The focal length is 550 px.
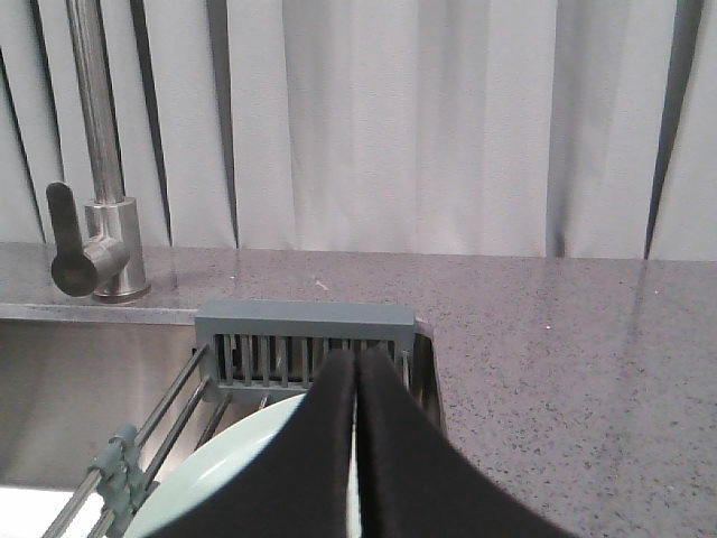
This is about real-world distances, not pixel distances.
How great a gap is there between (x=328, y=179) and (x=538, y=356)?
306 millimetres

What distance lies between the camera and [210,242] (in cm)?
62.4

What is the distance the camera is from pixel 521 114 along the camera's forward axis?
555 mm

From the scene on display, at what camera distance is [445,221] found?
0.594 metres

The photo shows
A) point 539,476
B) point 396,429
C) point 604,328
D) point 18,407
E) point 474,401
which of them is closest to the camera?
point 396,429

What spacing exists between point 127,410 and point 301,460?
0.477 meters

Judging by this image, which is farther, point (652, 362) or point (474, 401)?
point (652, 362)

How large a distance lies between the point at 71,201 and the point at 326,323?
0.220 meters

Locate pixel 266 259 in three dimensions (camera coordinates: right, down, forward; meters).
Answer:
(-0.100, 0.013, 0.593)

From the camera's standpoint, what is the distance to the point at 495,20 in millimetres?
531

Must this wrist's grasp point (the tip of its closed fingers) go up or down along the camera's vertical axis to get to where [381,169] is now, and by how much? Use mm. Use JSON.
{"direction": "up", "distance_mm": 112}

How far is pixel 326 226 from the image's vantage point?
0.611m

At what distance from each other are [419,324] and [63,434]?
0.343 m

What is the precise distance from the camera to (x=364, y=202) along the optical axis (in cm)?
59.6

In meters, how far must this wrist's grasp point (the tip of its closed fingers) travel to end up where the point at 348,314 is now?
0.337

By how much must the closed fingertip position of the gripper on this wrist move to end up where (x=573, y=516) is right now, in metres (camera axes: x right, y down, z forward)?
(0.096, 0.091, 0.128)

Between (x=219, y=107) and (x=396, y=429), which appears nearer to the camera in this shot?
(x=396, y=429)

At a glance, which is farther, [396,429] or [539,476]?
[539,476]

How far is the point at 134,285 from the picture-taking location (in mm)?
491

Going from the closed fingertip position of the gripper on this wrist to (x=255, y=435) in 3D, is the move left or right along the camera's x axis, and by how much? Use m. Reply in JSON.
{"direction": "left", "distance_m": 0.070}

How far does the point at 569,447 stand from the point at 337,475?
26.1 cm

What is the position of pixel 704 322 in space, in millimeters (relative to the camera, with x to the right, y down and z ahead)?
(270, 59, 434)

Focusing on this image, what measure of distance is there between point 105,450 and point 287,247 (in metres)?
0.333

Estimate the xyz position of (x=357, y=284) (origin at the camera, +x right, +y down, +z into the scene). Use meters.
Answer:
(-0.001, 0.035, 0.524)

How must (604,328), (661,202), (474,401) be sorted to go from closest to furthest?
(474,401) < (604,328) < (661,202)

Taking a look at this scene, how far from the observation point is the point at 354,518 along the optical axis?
0.101 meters

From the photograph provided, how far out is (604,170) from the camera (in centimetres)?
56.1
